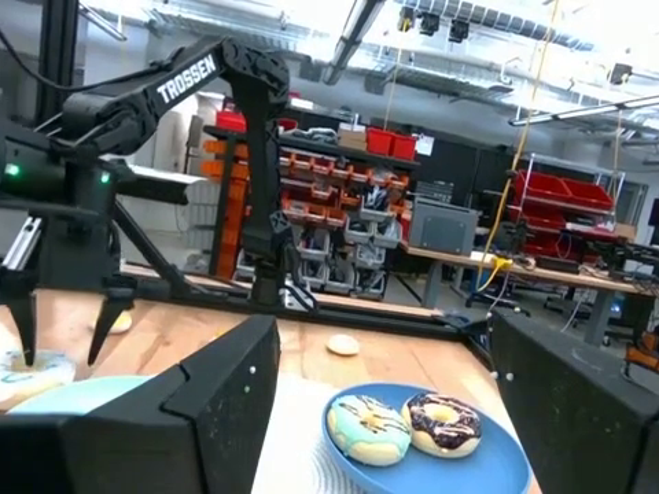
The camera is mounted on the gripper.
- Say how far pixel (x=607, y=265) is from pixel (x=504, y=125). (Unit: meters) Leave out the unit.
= 2.55
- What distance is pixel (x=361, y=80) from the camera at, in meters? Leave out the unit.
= 4.92
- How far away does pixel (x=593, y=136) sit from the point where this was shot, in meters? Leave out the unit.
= 4.95
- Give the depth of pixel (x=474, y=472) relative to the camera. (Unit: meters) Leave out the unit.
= 0.40
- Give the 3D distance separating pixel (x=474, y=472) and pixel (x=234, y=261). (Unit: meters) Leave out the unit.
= 2.35
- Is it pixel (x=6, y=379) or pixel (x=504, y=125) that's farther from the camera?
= pixel (x=504, y=125)
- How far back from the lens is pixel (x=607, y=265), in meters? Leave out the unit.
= 2.87
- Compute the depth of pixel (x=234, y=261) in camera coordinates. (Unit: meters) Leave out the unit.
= 2.64
